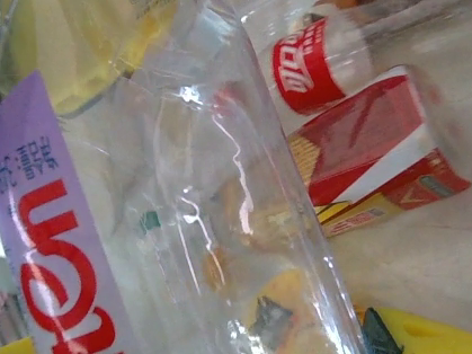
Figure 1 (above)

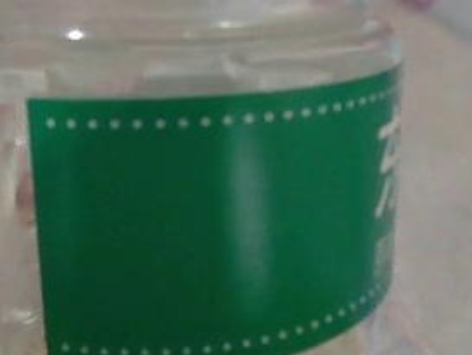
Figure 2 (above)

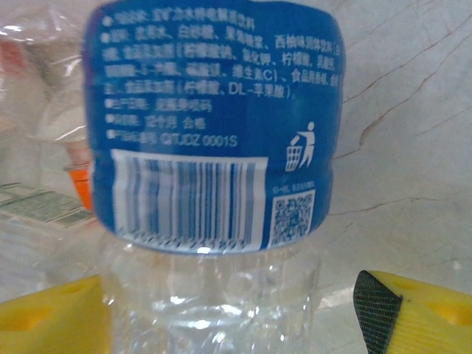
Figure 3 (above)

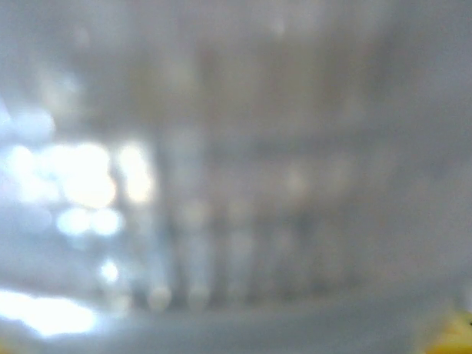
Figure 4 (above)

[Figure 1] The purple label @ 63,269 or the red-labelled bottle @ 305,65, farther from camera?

red-labelled bottle

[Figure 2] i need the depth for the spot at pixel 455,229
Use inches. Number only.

21.8

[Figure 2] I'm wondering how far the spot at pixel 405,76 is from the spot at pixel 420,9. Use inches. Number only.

3.5

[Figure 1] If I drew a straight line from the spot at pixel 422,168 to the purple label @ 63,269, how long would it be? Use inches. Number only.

7.5

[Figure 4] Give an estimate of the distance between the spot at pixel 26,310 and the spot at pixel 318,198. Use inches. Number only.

5.6

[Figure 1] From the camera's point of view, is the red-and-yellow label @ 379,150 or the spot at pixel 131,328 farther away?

red-and-yellow label @ 379,150

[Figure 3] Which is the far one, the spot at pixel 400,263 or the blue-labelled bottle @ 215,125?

spot at pixel 400,263

